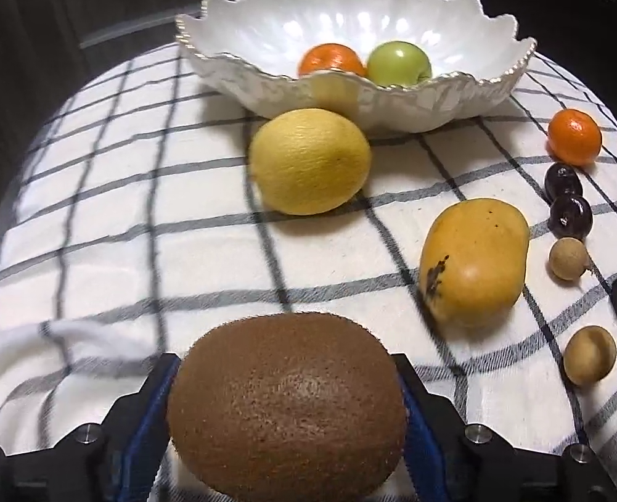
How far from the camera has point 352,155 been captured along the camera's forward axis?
0.578 feet

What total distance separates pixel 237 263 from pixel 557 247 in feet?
0.542

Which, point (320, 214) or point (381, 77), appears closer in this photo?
point (320, 214)

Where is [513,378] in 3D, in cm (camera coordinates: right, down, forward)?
(8.9, 5.3, 13.9)

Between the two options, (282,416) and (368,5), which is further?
(368,5)

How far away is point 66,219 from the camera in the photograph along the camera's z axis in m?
0.208

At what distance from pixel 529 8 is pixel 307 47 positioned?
0.616 m

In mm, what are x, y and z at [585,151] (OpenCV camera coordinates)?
(201, -73, 213)

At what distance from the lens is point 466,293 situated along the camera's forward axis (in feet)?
0.437

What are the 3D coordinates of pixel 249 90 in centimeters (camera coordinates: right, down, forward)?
(-3.2, -9.2, 20.2)

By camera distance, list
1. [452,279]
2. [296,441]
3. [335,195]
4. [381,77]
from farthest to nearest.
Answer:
[381,77] > [335,195] > [452,279] > [296,441]

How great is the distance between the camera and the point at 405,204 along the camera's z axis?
0.209 meters

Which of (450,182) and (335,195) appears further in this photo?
(450,182)

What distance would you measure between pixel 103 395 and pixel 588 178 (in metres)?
0.331

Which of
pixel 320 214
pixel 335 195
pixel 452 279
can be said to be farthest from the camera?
pixel 320 214

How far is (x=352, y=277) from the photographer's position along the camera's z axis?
17.7 cm

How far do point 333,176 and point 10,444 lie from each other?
19.6 cm

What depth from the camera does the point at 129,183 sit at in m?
0.227

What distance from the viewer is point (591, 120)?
0.213 m

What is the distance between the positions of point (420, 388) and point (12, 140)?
119.9 cm

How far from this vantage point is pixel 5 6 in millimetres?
533

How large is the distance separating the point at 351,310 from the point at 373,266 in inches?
1.08

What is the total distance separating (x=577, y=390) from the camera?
0.432ft
